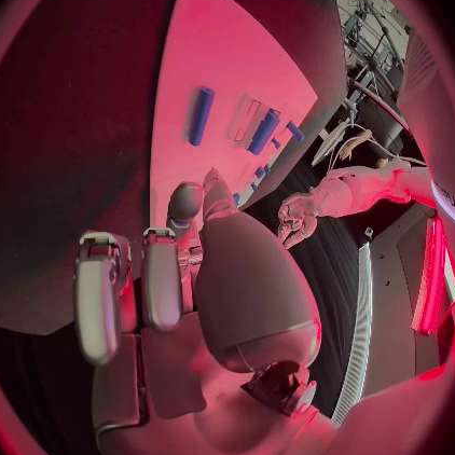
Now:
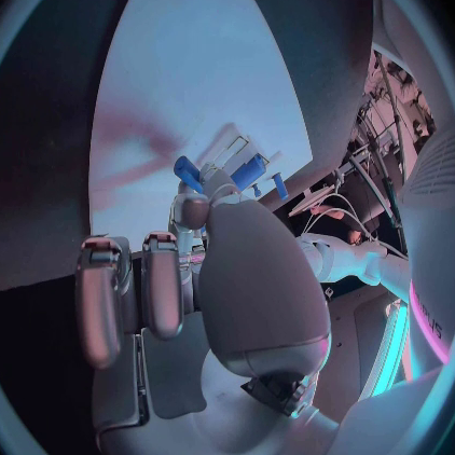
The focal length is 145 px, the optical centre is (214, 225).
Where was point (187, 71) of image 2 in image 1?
[210, 70]
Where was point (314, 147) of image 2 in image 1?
[315, 86]
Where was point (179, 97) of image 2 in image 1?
[208, 89]
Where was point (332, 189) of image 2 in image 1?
[348, 122]
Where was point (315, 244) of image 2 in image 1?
[341, 178]
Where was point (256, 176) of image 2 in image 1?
[273, 128]
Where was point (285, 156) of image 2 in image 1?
[292, 104]
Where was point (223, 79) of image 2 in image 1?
[233, 65]
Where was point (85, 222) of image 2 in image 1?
[146, 216]
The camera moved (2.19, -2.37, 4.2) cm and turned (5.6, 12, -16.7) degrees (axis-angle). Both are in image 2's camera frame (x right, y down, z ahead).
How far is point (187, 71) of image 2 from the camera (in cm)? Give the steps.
Same point in image 1: (210, 70)
Lens distortion: too large to triangulate
Depth ≈ 7.1 cm
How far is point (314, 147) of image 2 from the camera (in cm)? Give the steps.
Same point in image 1: (315, 86)
Lens distortion: too large to triangulate
Depth ≈ 24.3 cm
